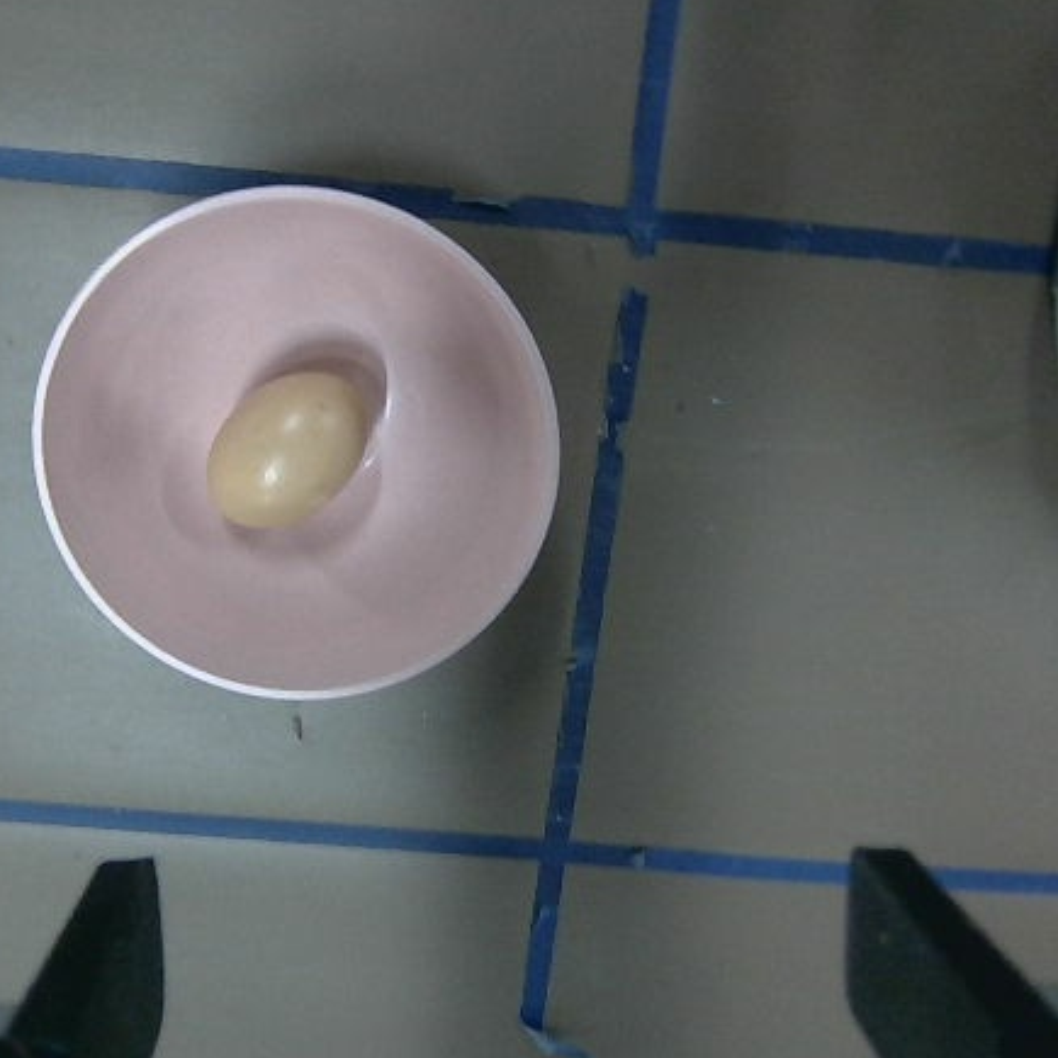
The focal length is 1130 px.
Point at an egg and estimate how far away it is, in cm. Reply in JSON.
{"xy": [290, 446], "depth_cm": 35.1}
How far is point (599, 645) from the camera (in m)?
0.414
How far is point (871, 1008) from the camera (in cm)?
13.8
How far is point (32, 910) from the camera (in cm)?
44.3
